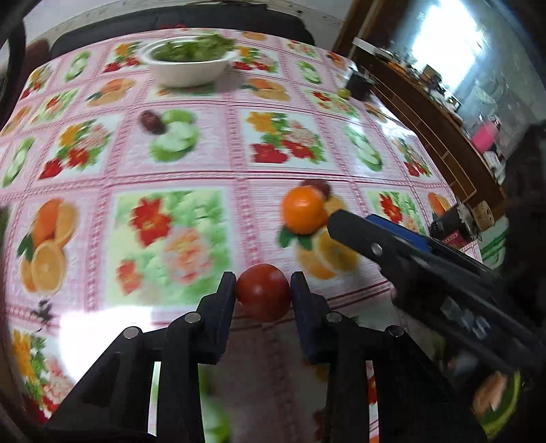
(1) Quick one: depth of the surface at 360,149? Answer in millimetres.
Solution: 256 mm
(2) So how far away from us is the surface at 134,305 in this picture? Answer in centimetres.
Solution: 11.1 cm
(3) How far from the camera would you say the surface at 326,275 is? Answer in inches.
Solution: 6.1 in
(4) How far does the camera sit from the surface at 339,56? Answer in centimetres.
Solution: 44.0 cm
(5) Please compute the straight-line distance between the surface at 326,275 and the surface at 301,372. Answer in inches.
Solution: 3.0 in
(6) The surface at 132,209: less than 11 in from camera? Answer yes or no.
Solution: yes
